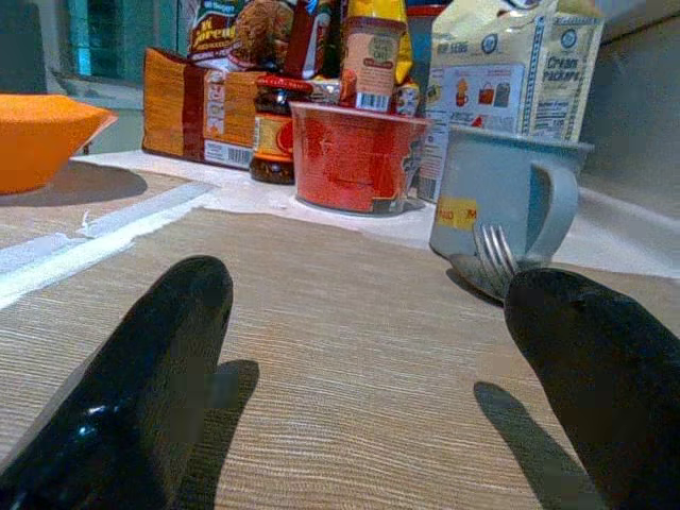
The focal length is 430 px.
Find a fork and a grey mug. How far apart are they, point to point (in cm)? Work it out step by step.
Fork: pixel (494, 261), depth ≈ 22.1 cm
Grey mug: pixel (507, 202), depth ≈ 23.0 cm
Difference in the image plane ≈ 3.3 cm
Depth difference = 23.0 - 22.1 = 0.9 cm
Straight-line distance = √(difference in the image plane² + depth difference²) = √(3.3² + 0.9²) = 3.4 cm
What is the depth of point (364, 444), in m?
0.108
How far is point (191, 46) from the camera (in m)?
0.482
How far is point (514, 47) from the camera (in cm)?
34.4
